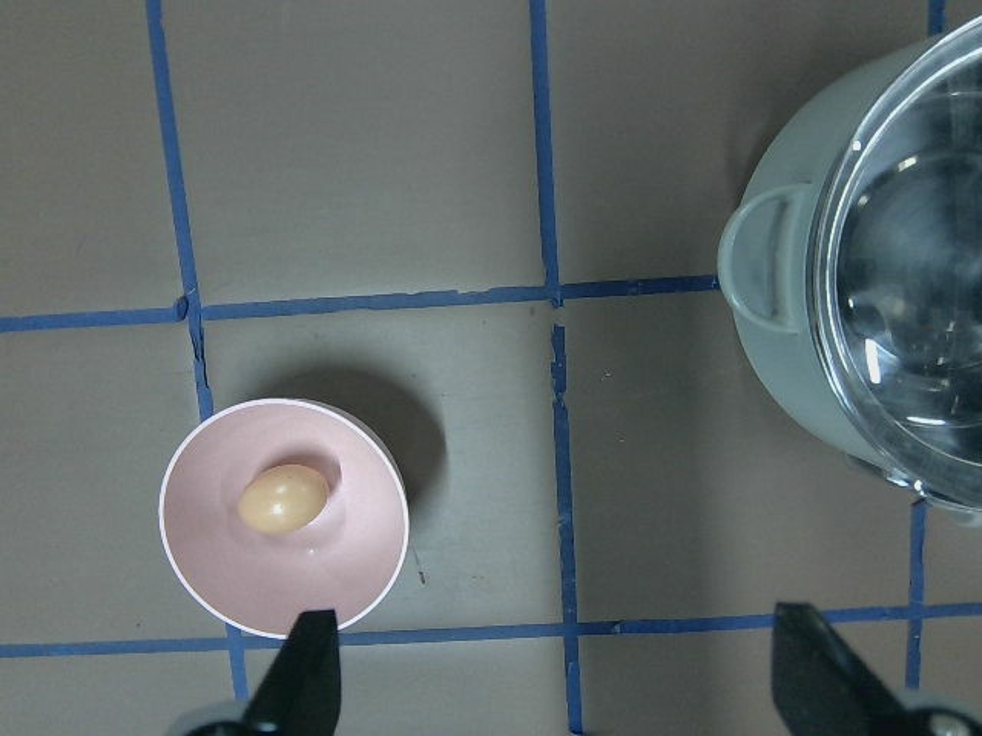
Prompt: If the camera panned right, would the pot handle @ (748, 269)'s distance from the centre of the view grow?
Response: no

Prompt: Would pushing the pot handle @ (748, 269) toward the lid @ (898, 226) send it rightward in this image?
Response: yes

Prompt: Starting at the egg @ (284, 499) in the picture, which direction, left or right, leads horizontally to the lid @ (898, 226)?
Response: right

